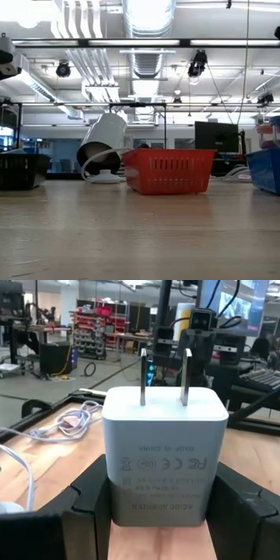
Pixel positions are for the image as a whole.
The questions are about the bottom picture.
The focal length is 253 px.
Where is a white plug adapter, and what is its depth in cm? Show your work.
Position in the image: (165, 455)
Endpoints: (103, 437), (223, 437)
Size in the image = 223 - 103 = 120 px
Real size ≈ 3.6 cm
Distance = focal length · real size / size in the image = 253 · 3.6 / 120 = 7.6 cm
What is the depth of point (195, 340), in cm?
49.2
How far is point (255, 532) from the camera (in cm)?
6.2
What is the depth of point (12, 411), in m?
2.744
